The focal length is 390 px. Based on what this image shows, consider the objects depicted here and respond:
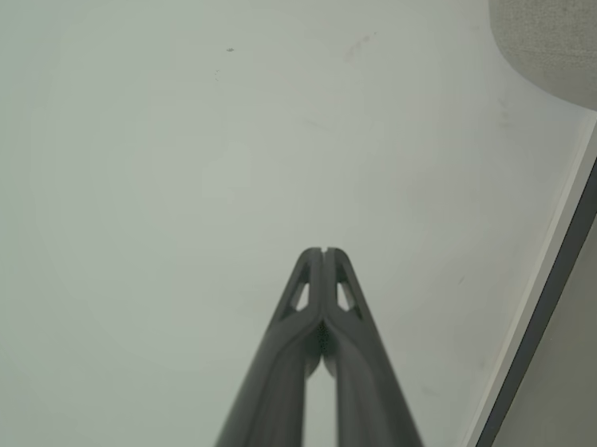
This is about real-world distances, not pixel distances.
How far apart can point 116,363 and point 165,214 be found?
33.8 cm

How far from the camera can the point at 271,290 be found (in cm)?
67.6

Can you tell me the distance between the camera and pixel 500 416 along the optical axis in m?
0.81

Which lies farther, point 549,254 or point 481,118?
point 549,254

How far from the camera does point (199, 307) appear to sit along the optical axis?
0.69m

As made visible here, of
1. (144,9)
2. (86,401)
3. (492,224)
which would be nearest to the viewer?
(144,9)

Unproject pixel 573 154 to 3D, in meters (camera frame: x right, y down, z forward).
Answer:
(0.427, -0.110, 0.574)

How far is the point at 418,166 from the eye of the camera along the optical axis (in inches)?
22.95

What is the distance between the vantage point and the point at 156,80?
535mm

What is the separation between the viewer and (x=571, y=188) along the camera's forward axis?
23.23 inches

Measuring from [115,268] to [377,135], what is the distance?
1.550ft

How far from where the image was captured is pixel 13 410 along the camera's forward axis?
2.623 feet

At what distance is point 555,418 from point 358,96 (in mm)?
679

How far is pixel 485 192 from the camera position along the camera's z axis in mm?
600

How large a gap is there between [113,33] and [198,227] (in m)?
0.28

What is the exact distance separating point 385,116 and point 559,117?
0.27 m

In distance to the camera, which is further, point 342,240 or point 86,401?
point 86,401

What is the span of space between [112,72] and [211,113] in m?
0.14

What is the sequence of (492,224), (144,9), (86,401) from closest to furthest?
(144,9), (492,224), (86,401)

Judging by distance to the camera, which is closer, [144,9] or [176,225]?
[144,9]

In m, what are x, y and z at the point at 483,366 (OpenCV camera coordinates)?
(0.374, 0.292, 0.757)

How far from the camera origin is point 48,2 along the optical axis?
495mm

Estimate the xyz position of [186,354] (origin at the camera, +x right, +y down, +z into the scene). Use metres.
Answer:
(-0.213, 0.246, 0.737)
